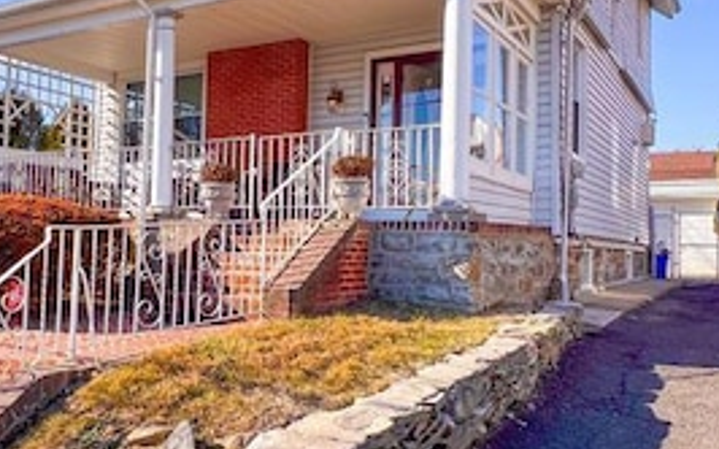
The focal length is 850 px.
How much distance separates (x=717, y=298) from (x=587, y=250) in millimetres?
2059

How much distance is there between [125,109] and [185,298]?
7258 millimetres

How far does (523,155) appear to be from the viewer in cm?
1012

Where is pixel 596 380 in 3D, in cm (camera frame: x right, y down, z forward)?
(170, 110, 683)

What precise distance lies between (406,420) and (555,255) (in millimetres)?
6693

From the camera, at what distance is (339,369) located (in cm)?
515

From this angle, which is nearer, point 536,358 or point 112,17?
point 536,358

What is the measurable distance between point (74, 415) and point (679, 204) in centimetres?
3218

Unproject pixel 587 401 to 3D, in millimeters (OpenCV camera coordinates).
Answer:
(1498, 1155, 6256)

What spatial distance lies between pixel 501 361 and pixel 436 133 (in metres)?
5.04

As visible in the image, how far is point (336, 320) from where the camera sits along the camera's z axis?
21.8ft

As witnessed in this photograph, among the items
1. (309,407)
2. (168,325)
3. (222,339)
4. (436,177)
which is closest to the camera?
(309,407)

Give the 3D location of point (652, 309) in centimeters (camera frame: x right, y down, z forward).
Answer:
(343, 95, 1103)

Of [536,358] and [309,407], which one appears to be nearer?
[309,407]

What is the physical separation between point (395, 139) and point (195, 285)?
311cm

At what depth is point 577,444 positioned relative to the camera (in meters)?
5.40

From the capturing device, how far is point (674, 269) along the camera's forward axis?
78.5ft

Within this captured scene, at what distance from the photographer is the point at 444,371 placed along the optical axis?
511 cm

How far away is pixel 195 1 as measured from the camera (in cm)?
934

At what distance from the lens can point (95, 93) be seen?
1353cm

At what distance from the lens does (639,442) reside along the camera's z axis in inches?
216

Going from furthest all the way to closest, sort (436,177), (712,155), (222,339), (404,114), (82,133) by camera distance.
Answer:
1. (712,155)
2. (82,133)
3. (404,114)
4. (436,177)
5. (222,339)

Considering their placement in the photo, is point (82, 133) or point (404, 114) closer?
point (404, 114)
